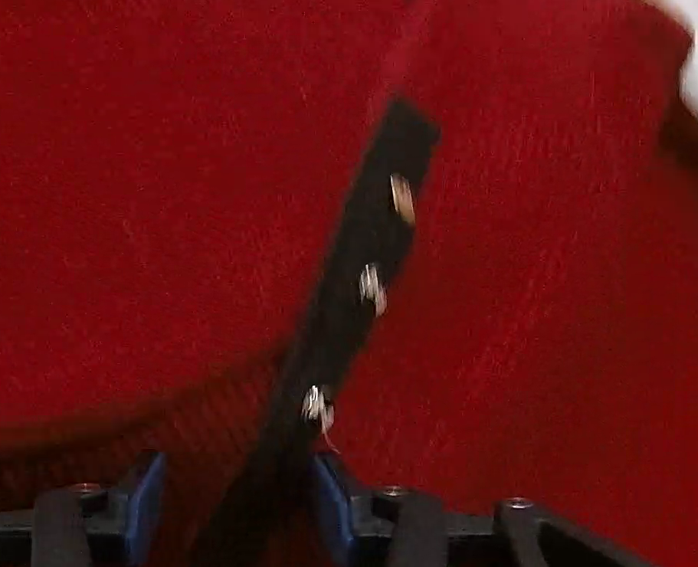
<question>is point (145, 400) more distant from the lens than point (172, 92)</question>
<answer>No</answer>
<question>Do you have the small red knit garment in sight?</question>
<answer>Yes</answer>
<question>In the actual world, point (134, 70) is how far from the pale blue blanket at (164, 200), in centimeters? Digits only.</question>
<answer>Not in frame</answer>
